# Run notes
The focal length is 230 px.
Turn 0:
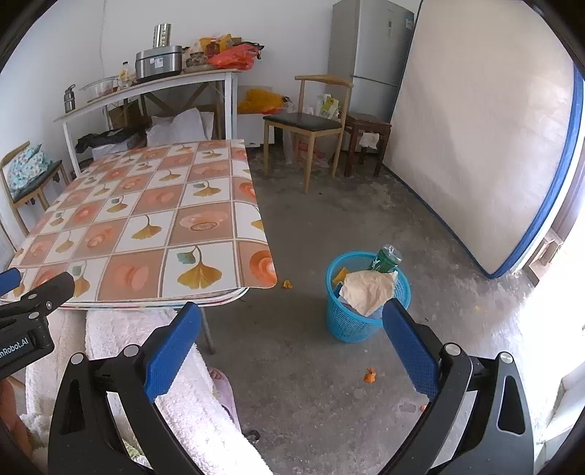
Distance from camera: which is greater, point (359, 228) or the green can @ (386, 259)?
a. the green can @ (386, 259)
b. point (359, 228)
b.
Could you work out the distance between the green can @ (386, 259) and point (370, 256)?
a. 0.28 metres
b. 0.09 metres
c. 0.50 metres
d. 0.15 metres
b.
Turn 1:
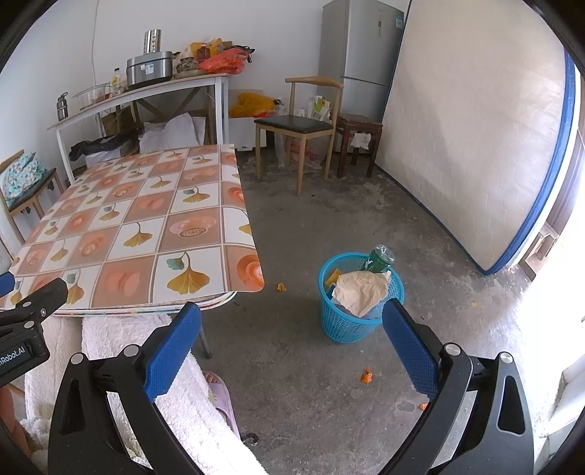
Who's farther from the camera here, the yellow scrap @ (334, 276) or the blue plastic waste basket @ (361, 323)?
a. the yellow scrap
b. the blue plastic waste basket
a.
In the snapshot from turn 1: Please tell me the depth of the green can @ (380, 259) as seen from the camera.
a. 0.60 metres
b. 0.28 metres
a.
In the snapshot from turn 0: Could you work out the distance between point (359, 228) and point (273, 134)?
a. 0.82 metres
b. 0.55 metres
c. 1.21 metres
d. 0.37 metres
c.
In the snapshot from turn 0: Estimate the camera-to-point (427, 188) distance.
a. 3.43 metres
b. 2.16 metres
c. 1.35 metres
c.
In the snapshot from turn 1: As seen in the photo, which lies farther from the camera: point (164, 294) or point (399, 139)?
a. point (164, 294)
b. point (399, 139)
b.
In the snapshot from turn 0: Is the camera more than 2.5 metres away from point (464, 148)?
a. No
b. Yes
a.
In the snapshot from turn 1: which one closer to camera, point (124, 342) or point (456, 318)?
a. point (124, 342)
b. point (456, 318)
a.
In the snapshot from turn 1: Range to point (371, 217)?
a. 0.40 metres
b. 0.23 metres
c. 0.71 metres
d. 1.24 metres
d.
